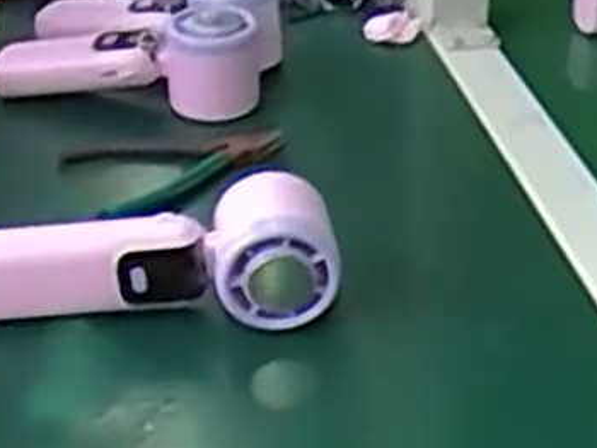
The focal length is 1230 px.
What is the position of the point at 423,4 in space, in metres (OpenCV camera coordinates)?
(0.087, -0.153, 0.854)

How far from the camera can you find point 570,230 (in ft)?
2.167

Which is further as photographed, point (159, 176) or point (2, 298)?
point (159, 176)

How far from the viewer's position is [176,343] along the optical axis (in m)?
0.572

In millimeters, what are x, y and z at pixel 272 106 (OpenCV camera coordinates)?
(-16, -73, 758)

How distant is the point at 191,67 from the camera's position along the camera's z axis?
2.422 ft

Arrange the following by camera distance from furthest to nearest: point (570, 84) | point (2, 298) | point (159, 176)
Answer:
point (570, 84) → point (159, 176) → point (2, 298)

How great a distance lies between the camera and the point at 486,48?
2.700ft

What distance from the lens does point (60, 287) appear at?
0.563 metres

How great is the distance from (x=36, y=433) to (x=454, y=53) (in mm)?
421

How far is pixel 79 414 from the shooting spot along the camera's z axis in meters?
0.523

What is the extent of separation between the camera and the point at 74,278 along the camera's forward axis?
561mm

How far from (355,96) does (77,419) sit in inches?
13.16

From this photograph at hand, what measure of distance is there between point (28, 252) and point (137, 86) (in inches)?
8.35

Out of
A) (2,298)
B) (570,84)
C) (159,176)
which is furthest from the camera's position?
(570,84)

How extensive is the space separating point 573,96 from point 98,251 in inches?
17.80

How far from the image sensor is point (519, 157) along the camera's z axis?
701mm

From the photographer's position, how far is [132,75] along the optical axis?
2.446ft

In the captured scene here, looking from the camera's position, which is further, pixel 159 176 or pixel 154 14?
pixel 154 14

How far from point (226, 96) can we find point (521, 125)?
0.178m

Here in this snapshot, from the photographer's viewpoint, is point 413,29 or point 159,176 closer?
point 159,176

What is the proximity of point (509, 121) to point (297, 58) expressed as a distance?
16.5 cm

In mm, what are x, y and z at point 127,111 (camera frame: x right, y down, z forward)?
(-106, -69, 751)
